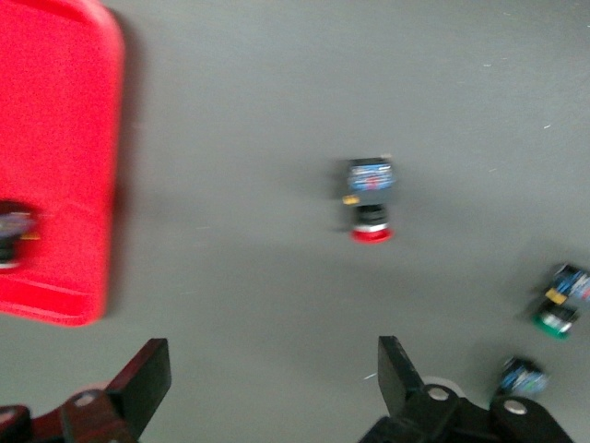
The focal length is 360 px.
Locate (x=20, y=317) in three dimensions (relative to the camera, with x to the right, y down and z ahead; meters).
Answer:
(-0.336, 0.111, 0.430)

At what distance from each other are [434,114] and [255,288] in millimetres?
256

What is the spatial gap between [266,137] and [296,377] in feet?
0.989

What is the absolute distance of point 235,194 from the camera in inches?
14.21

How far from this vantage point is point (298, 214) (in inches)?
14.50

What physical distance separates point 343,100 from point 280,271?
0.622ft

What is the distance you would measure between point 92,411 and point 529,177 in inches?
15.31

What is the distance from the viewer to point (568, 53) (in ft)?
0.996

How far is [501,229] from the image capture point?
1.207ft

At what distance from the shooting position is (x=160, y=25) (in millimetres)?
302

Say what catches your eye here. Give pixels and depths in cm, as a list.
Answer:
- red button (369, 197): 32.9 cm
- red tray (55, 157): 34.8 cm

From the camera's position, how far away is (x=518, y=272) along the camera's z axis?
1.270 ft

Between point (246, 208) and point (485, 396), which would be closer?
point (246, 208)

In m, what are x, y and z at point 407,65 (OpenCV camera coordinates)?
(0.095, -0.139, 0.311)

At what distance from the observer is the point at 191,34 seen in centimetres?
30.4

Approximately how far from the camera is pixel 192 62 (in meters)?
0.313

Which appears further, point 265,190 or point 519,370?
point 519,370
